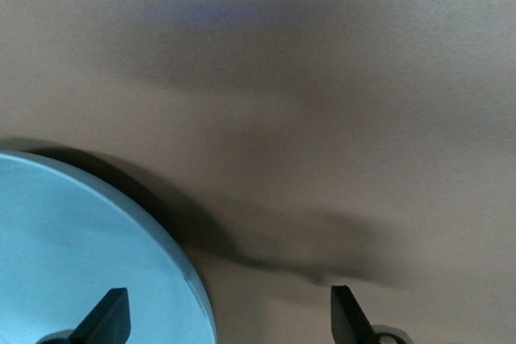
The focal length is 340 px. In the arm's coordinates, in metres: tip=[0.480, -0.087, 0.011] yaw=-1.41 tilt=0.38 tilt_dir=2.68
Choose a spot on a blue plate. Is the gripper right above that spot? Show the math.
Blue plate: at (58, 238)
Where the gripper would land: (240, 268)
Offset right in the image ~ -0.108 m
Offset up in the image ~ 0.004 m
Image right, in the arm's axes = (cos(yaw), sin(yaw)) = (cos(-1.41), sin(-1.41)) = (0.160, -0.987)
Image up, in the arm's axes = (-sin(yaw), cos(yaw)) = (0.987, 0.160)
Move = offset right * image right + offset up * image up = -0.108 * (0.160, -0.987) + 0.004 * (0.987, 0.160) = (-0.013, 0.107) m
Goal = tip + move = (0.480, -0.087) + (-0.013, 0.107) = (0.467, 0.020) m
Distance to move = sqrt((-0.013)**2 + 0.107**2) = 0.108 m
Lined up (within 0.02 m)? 0.108 >= 0.02, so no
